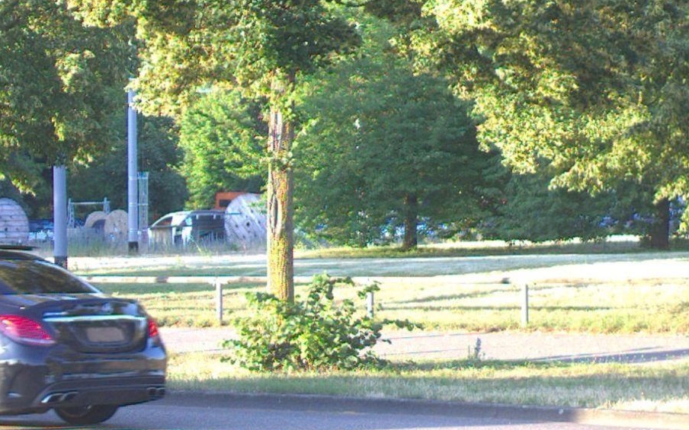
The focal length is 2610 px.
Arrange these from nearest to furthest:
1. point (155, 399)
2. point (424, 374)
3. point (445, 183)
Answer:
1. point (155, 399)
2. point (424, 374)
3. point (445, 183)

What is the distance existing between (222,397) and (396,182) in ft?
158

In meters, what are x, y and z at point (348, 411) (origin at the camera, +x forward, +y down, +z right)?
(21.68, 1.62, 0.04)

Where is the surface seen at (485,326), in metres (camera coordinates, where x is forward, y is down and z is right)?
(31.73, 1.35, 1.72)

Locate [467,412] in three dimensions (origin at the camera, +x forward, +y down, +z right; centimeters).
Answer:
(2138, 161, 101)

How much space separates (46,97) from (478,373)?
46.7 feet

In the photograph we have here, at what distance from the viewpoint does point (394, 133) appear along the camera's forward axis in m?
70.8

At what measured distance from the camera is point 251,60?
2809cm

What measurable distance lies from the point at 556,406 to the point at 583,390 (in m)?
0.90

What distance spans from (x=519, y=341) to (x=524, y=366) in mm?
4022

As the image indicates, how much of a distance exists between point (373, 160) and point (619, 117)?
130ft

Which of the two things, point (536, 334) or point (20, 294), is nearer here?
point (20, 294)

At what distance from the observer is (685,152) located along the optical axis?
1337 inches

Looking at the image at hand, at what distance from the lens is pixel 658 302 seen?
34267 mm

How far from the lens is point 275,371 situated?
24.9 meters

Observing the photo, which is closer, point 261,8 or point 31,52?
point 261,8

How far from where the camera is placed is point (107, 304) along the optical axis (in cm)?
1903

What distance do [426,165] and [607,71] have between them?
143ft

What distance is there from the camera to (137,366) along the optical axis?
749 inches

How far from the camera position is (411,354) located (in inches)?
1033

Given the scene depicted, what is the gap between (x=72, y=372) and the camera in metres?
18.9

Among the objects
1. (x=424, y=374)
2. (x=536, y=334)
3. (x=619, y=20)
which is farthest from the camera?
(x=536, y=334)

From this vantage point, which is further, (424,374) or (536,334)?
(536,334)
